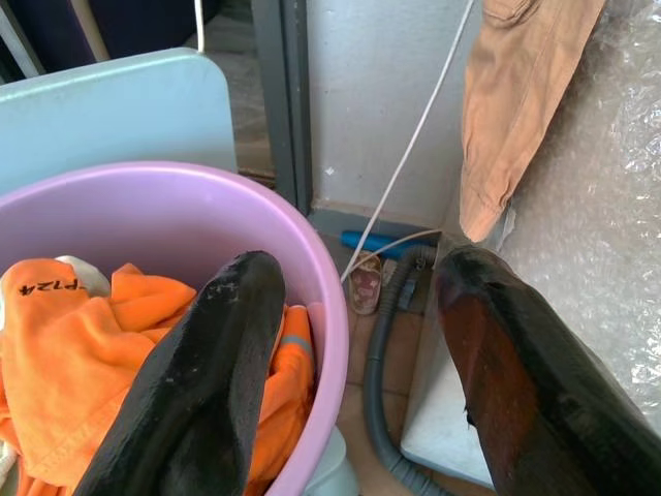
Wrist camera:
1. Camera-wise, the orange garment at pixel x=72, y=340 or the point at x=76, y=169, which is closer?
orange garment at pixel x=72, y=340
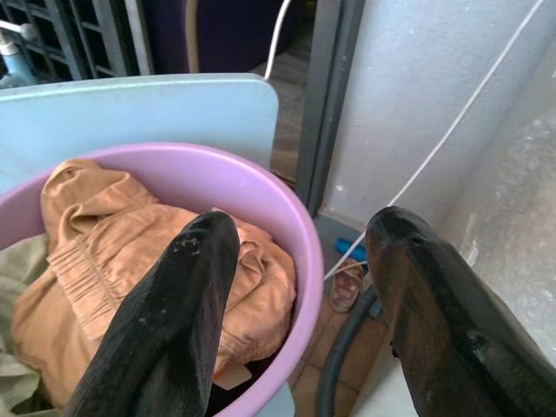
2. Camera-wise, the tan garment at pixel x=114, y=252 or the point at x=55, y=24, which is closer?
tan garment at pixel x=114, y=252
